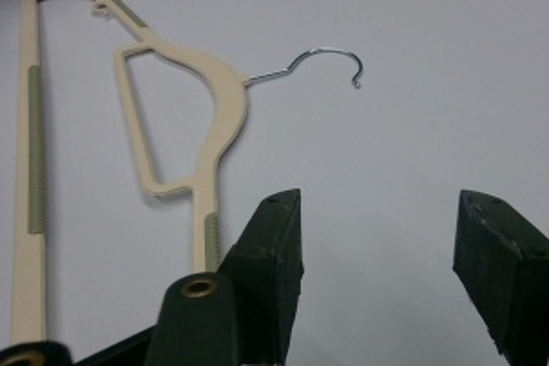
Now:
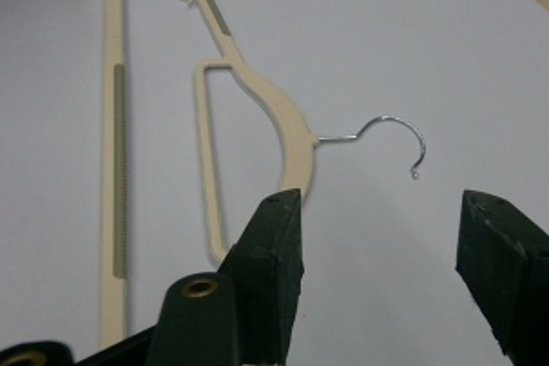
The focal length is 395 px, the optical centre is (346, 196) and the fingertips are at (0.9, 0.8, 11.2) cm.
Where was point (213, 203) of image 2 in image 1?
[143, 152]
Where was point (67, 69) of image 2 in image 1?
out of view
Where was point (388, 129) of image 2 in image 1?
[321, 58]
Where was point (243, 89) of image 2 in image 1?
[166, 63]
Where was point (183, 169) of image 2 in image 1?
[109, 133]
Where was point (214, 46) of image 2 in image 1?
[132, 38]
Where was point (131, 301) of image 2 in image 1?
[52, 256]
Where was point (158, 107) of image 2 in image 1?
[78, 93]
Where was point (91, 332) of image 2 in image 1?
[7, 289]
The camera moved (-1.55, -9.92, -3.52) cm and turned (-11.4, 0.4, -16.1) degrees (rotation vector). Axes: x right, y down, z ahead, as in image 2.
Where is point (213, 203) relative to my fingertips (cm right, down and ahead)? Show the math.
Same point in image 1: (143, 152)
Lens distortion: small
With the camera's turn undone = (143, 152) rotated by (11.4, -0.4, 16.1) degrees = (160, 10)
Shift in y = 10 - 203 = -193 px
Pixels from centre = 10 - 196 = -186 px
Depth = (focal length × move down - pixels from centre × move ahead) / shift = (395 × (-9.92) - (-186) × (-3.52)) / (-193) = (-3918.4 - 654.72) / (-193) = -4573.12 / (-193) = 23.7 cm
Right of the camera = (x - centre x) × depth / focal length = (213 - 346) × 23.7 / 395 = -8.0 cm
Down from the camera = (y - centre y) × depth / focal length = (203 - 196) × 23.7 / 395 = 0.4 cm
Offset = (right, down, depth) - fingertips = (-8.0, 0.4, 23.7) - (0.9, 0.8, 11.2) = (-8.9, -0.4, 12.5) cm
Between the fingers? no
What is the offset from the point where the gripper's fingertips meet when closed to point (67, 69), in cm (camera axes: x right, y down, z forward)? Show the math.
Same point in image 1: out of view, so can't triangulate
Estimated depth ≈ 26.5 cm
Right of the camera ≈ -18.9 cm
Down from the camera ≈ -8.6 cm
Offset = (right, down, depth) - fingertips = (-18.9, -8.6, 26.5) - (0.9, 0.8, 11.2) = (-19.8, -9.4, 15.3) cm
Between the fingers? no
